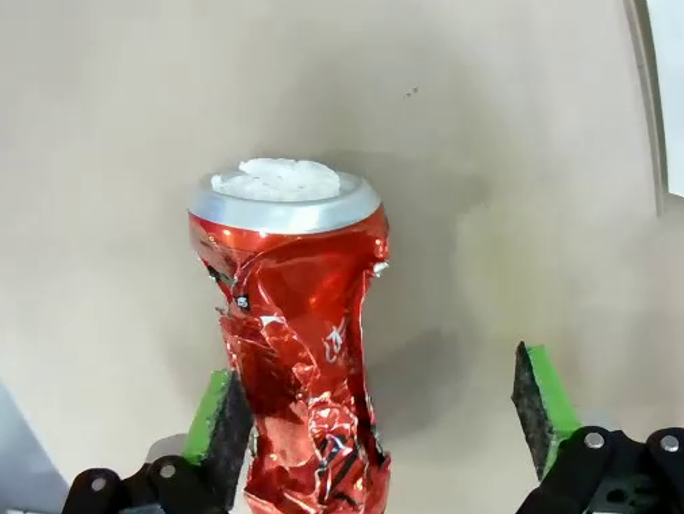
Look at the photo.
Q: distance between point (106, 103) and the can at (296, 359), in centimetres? About 11.0 cm
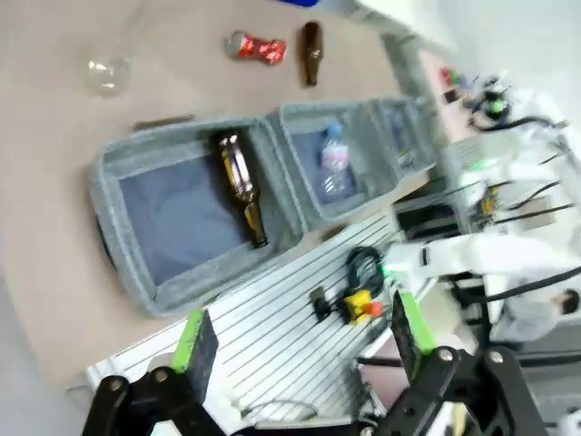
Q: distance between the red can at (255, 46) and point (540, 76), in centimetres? About 312.5 cm
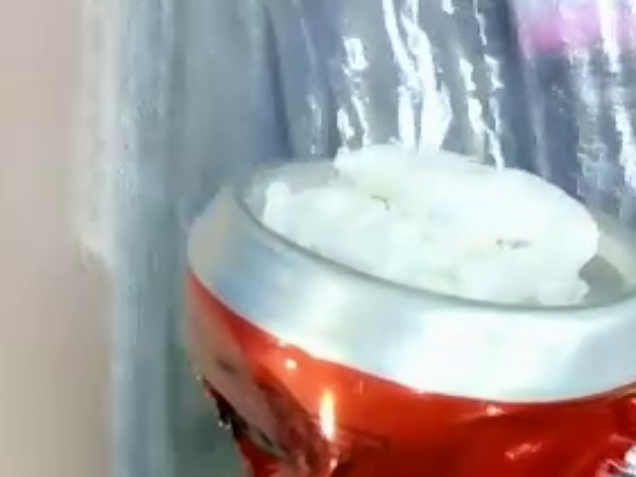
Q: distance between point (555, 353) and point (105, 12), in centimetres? About 25.0 cm
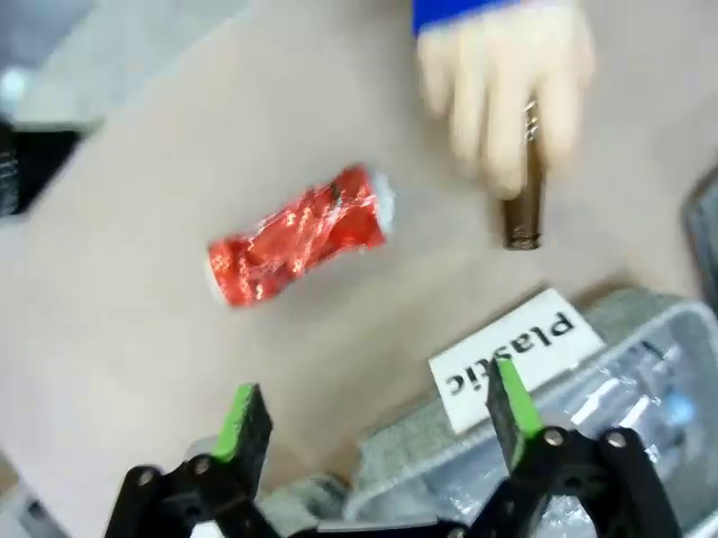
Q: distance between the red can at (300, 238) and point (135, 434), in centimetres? About 26.5 cm
